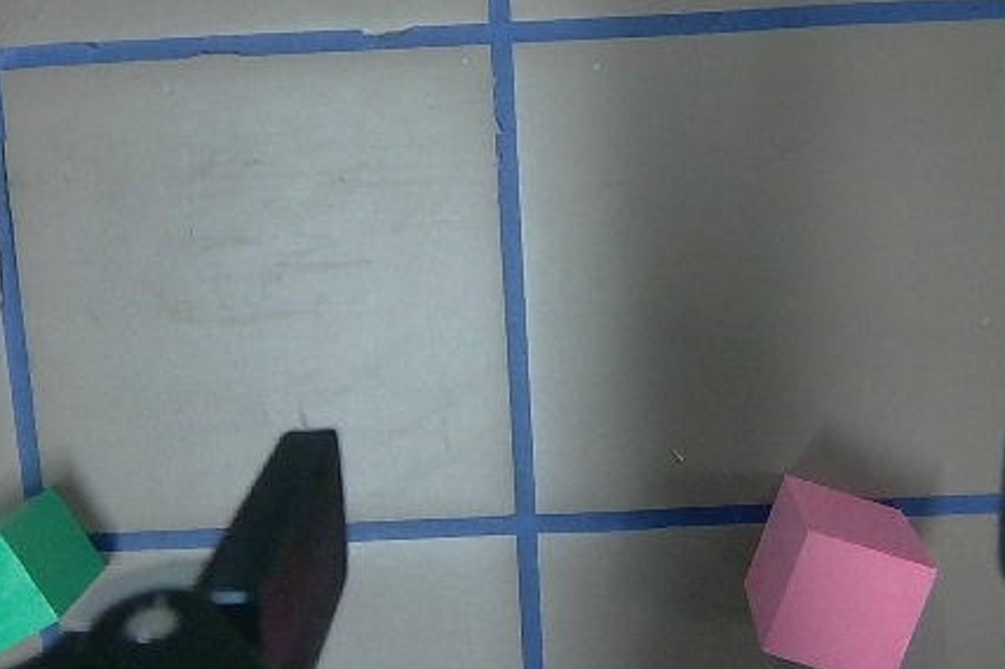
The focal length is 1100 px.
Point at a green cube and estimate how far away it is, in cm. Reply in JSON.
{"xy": [8, 566], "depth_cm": 49.2}
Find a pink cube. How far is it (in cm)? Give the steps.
Pixel: (837, 597)
Opposite edges: (755, 556), (924, 612)
Size in pixels = √((924 − 755)² + (612 − 556)²) = 178 px
Actual size ≈ 7.9 cm
Depth = focal length × actual size / size in pixels = 1100 × 7.9 / 178 = 48.8 cm
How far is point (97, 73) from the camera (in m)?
0.50
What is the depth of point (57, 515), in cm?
52.3
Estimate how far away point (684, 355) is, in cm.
52.0
